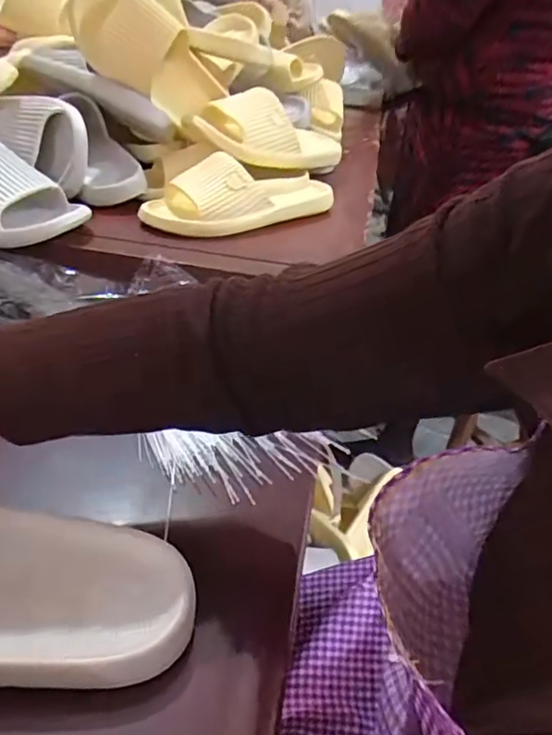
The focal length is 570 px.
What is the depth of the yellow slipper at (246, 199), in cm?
67.9
